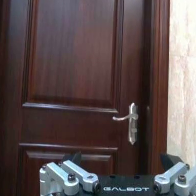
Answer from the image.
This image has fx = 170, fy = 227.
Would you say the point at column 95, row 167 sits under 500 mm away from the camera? no
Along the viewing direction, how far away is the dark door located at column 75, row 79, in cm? I'd estimate 78.6 cm.
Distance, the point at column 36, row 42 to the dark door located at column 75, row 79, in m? That's roughly 0.217 m.
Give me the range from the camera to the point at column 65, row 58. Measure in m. It's roughly 0.790 m from the lens.
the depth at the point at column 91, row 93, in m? Roughly 0.784 m from the viewpoint.
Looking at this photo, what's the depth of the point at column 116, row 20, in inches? The camera is 31.8 in from the point at column 116, row 20.
